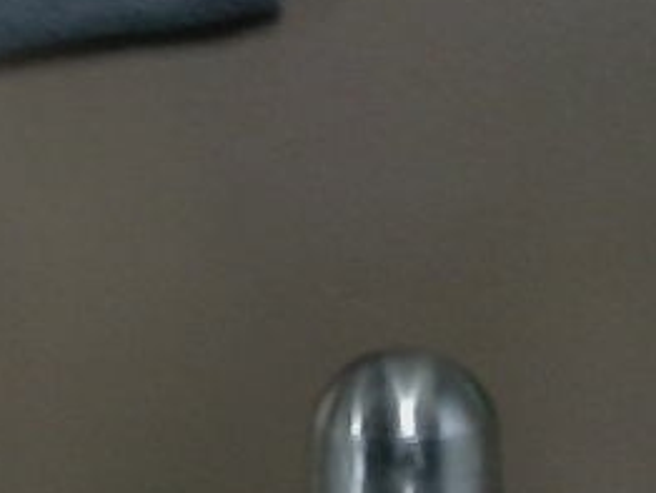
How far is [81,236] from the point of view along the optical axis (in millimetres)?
337

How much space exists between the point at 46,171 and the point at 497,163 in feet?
0.431

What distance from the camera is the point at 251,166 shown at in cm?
33.1

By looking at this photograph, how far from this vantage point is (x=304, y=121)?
1.082 ft

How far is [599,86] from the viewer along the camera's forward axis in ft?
1.045

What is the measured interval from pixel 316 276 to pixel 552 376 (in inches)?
2.73

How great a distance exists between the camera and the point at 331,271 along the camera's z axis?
32.6 centimetres

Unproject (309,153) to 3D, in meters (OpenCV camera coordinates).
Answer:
(-0.005, -0.026, 0.329)

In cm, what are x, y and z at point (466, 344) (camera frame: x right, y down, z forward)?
(3.8, 2.6, 32.0)

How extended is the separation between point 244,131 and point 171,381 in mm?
74

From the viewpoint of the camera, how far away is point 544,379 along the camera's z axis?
1.039 feet

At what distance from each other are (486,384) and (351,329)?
1.56 inches

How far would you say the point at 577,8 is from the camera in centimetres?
32.0

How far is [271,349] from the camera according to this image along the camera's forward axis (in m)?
0.328

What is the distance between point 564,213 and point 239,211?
3.58 inches

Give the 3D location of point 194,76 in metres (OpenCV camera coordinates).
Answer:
(-0.039, -0.050, 0.335)

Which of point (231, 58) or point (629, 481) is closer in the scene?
point (629, 481)

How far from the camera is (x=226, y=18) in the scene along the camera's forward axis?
1.093 ft

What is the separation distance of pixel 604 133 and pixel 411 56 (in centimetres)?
5.8
